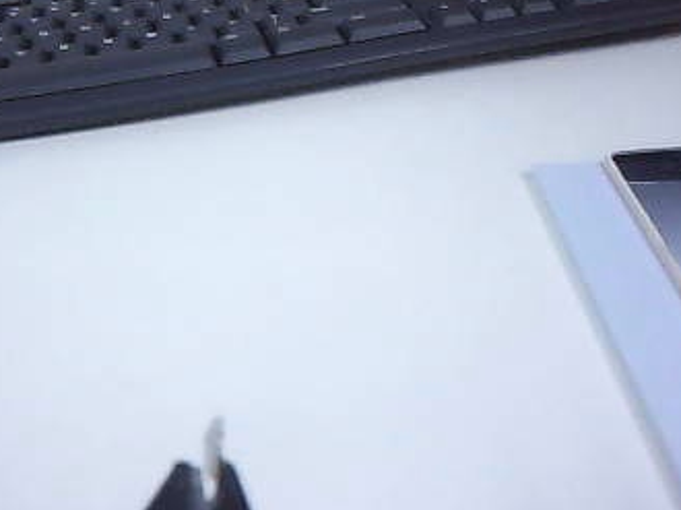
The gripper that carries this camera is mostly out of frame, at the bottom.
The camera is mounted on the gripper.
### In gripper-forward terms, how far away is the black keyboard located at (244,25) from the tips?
0.325 m

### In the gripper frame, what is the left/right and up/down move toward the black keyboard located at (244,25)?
Left by 0.019 m / down by 0.088 m

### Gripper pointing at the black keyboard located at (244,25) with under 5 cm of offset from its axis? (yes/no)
No

